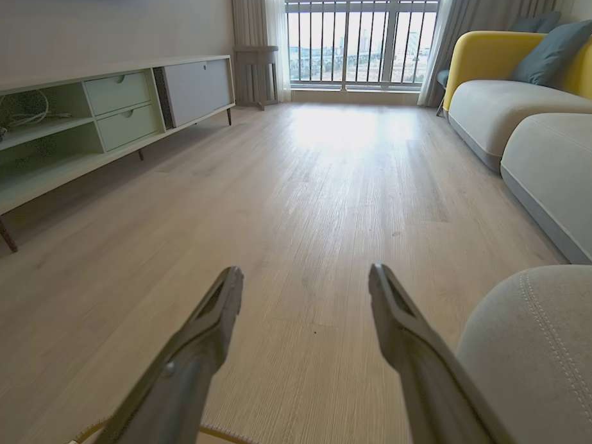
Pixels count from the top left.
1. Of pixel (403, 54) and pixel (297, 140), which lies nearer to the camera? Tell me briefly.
Between pixel (403, 54) and pixel (297, 140), the one closer to the camera is pixel (297, 140).
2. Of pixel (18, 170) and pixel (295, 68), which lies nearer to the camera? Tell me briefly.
Between pixel (18, 170) and pixel (295, 68), the one closer to the camera is pixel (18, 170).
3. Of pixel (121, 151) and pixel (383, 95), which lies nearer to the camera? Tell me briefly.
Between pixel (121, 151) and pixel (383, 95), the one closer to the camera is pixel (121, 151).
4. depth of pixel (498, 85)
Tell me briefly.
Pixel (498, 85) sits 1.84m from the camera.
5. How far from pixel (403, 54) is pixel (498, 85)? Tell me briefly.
As the crow flies, pixel (498, 85) to pixel (403, 54) is 1.78m.
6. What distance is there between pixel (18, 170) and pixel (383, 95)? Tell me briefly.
The straight-line distance between pixel (18, 170) and pixel (383, 95) is 3.13m.
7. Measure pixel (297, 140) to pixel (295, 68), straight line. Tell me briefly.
The direct distance between pixel (297, 140) and pixel (295, 68) works out to 1.83m.
